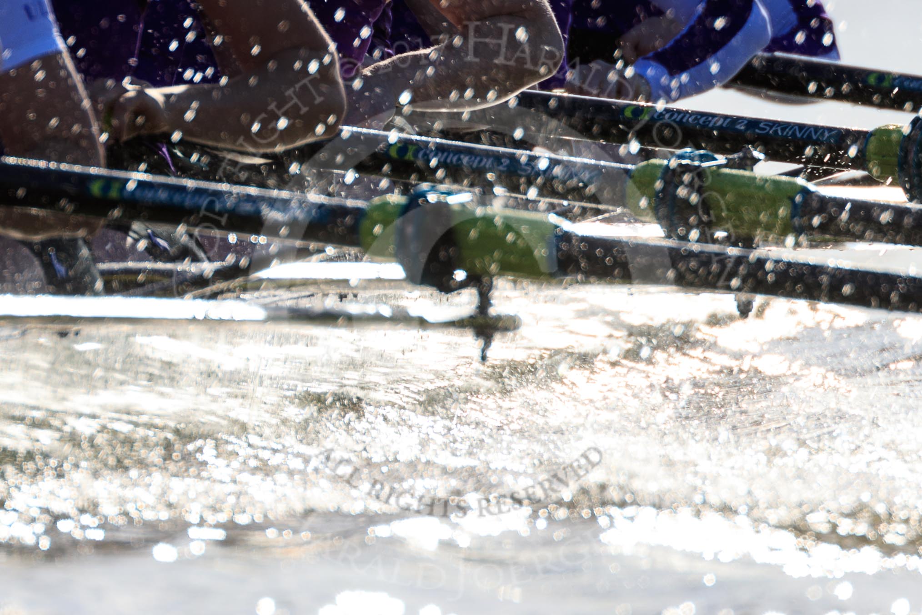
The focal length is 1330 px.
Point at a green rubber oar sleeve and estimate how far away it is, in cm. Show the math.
Location: (730, 200)
Endpoints: (629, 187), (797, 208)
Apparent size = sqrt((797 - 629)^2 + (208 - 187)^2) = 169 px
Real size ≈ 24.0 cm
Distance = focal length * real size / apparent size = 1330 * 24.0 / 169 = 188.9 cm
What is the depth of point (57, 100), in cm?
178.7
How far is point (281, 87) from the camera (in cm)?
181.3
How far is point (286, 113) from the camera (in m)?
1.835
